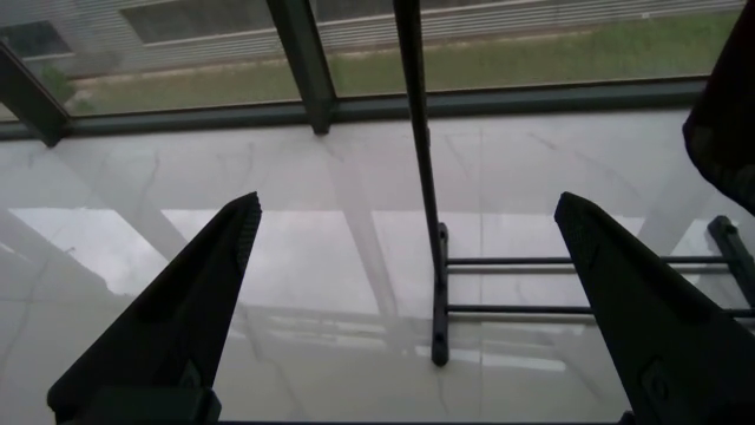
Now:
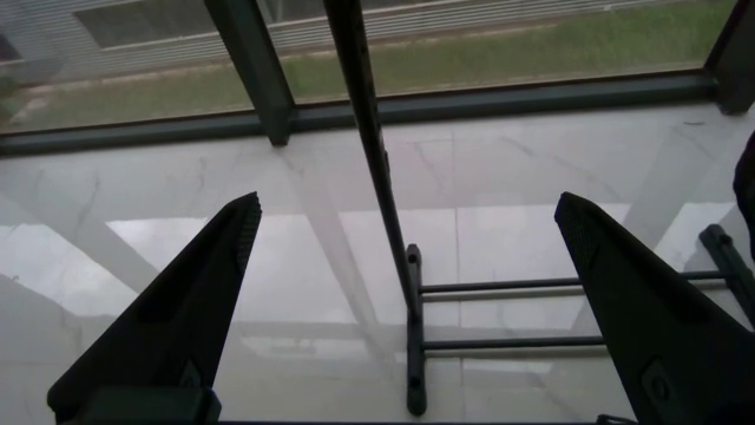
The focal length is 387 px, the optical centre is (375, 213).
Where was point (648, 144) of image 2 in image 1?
[665, 143]
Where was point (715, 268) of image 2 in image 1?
[719, 254]
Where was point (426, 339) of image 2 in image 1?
[450, 302]
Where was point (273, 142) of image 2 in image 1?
[315, 130]
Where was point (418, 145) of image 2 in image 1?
[448, 138]
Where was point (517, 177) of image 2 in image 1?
[539, 169]
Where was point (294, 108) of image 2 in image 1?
[335, 100]
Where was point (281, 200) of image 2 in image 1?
[323, 181]
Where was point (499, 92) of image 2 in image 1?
[526, 92]
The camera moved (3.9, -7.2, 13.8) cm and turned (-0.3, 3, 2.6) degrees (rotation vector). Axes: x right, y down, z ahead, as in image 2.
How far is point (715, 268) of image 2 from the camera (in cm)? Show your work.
In image 1: (719, 254)
Lens distortion: small
Without the rotation = (719, 254) rotated by (0.3, -3, -2.6) degrees = (686, 236)
Disparity in y = 236 - 268 = -32 px
Pixels from centre = 236 - 213 = 23 px
Depth = (focal length * move down - pixels from centre * move ahead) / disparity = (387 * (-7.2) - 23 * 13.8) / (-32) = (-2786.4 - 317.4) / (-32) = -3103.8 / (-32) = 97.0 cm
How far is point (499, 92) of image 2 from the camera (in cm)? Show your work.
In image 1: (526, 92)
Lens distortion: small
Without the rotation = (526, 92) rotated by (0.3, -3, -2.6) degrees = (498, 86)
Disparity in y = 86 - 92 = -6 px, too small to triangulate
Depth by eye ~ 143.3 cm
